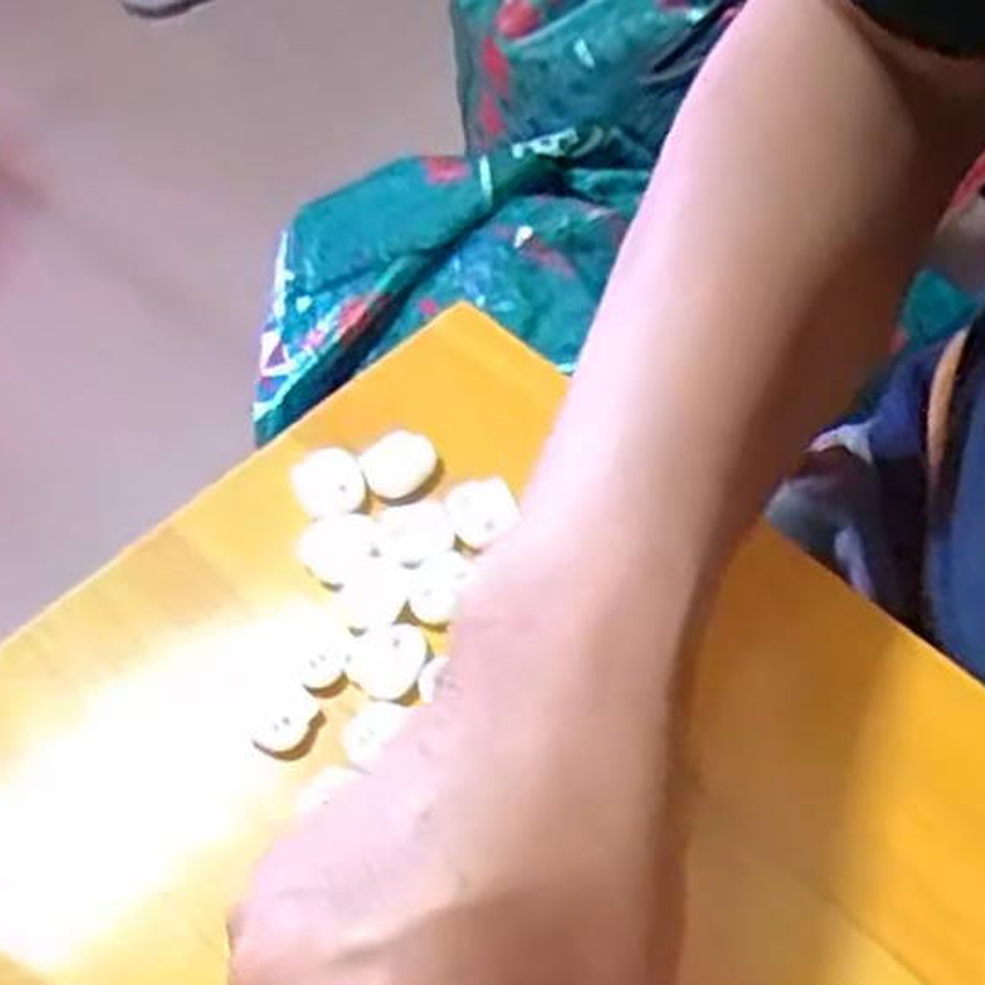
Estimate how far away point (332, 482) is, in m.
0.380
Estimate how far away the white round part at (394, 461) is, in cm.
38.6
